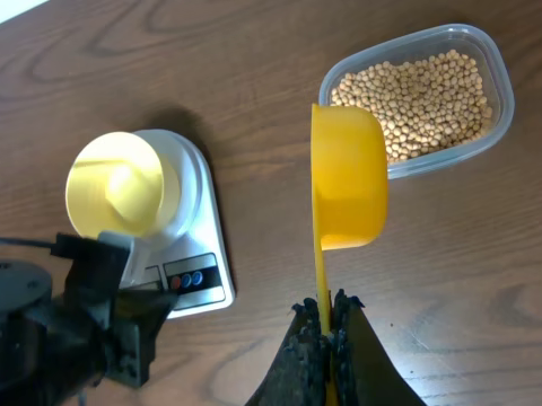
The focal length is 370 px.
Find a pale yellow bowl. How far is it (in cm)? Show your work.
Location: (122, 184)
Endpoints: (66, 185), (178, 183)
Size in the image = √((178 - 66)² + (185 - 183)²) = 112 px
Real size ≈ 11.9 cm
Depth = focal length × real size / size in the image = 370 × 11.9 / 112 = 39.3 cm
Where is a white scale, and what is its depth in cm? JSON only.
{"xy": [188, 268], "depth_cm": 41.1}
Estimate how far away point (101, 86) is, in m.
0.492
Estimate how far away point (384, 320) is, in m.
0.375
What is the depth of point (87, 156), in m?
0.382
